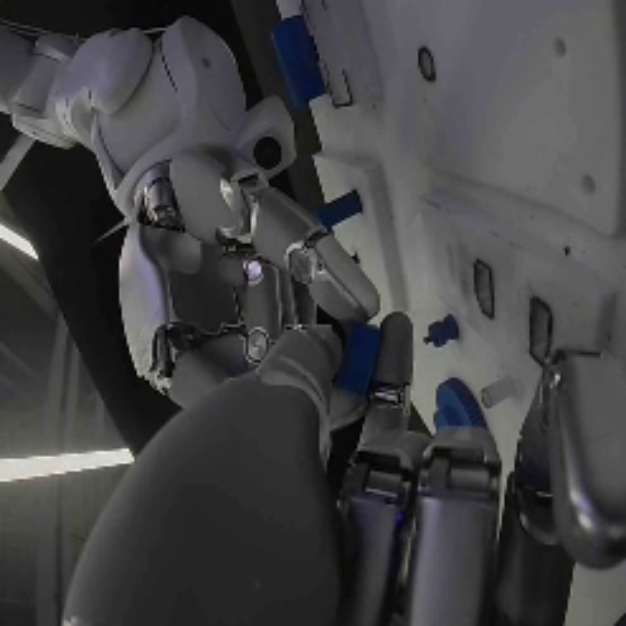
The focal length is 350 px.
Tell me how far into the scene the spot at (x=508, y=442) sits, measured from the camera. Answer: 0.177 meters
Checking: how far is the spot at (x=556, y=292) from my camera right now? Answer: 0.103 meters
Along the camera's depth axis, how much farther is the spot at (x=46, y=606) than the spot at (x=459, y=69)? Answer: 1.298 meters
